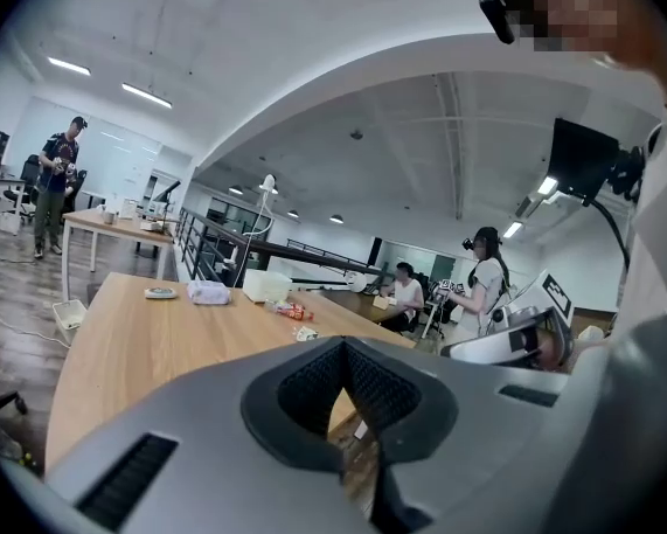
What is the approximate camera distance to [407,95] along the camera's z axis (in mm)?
1571

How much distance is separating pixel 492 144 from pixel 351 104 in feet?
7.45

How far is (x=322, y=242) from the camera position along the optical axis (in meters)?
5.46

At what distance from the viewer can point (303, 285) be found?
4.755 ft

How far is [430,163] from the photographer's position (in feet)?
9.14

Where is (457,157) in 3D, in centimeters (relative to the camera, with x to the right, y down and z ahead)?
(215.8, -187.7, 230.8)

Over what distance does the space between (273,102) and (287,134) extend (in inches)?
99.75

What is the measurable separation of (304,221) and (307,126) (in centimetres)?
314.9

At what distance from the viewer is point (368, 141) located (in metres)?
2.79

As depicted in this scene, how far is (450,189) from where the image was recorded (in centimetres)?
339.2

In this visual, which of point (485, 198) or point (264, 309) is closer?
point (264, 309)

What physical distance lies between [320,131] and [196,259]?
3.06 m

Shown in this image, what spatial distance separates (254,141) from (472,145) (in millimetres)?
4744

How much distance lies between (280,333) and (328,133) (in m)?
3.57

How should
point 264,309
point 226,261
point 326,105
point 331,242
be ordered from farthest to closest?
1. point 331,242
2. point 326,105
3. point 226,261
4. point 264,309

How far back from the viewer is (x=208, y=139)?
324.6cm

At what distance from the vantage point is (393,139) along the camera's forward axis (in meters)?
2.53

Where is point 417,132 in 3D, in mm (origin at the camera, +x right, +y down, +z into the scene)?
(1342, -2131, 2167)

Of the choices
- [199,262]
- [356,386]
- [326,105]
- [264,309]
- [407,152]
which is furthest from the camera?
[407,152]

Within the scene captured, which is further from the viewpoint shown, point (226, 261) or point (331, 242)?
point (331, 242)

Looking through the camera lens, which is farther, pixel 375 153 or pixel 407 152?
pixel 375 153

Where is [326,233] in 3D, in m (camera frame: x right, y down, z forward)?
(-0.226, -1.067, 5.457)

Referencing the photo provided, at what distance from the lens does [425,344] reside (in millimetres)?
2709
